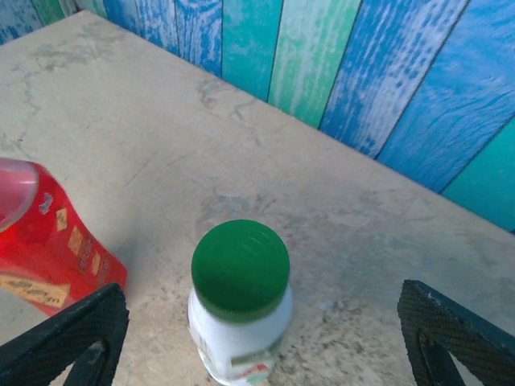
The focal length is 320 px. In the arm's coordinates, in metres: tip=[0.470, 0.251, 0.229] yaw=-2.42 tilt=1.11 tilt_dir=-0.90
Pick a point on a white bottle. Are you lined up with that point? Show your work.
White bottle: pixel (241, 350)
Where the gripper would land if lowered straight down: (250, 339)
Offset right in the picture ≈ -0.003 m
Offset up in the picture ≈ -0.002 m
Picture right, in the arm's axes = (cos(yaw), sin(yaw)) = (cos(-2.42), sin(-2.42)) = (-0.751, -0.661)
Picture up, in the arm's axes = (-sin(yaw), cos(yaw)) = (0.661, -0.751)
Move = offset right * picture right + offset up * picture up = -0.003 * (-0.751, -0.661) + (-0.002) * (0.661, -0.751) = (0.001, 0.003) m
Target = tip + move = (0.470, 0.251) + (0.001, 0.003) = (0.471, 0.254) m
Distance to move = sqrt(0.001^2 + 0.003^2) = 0.003 m
Lined up (within 0.02 m)? 0.003 < 0.02, so yes
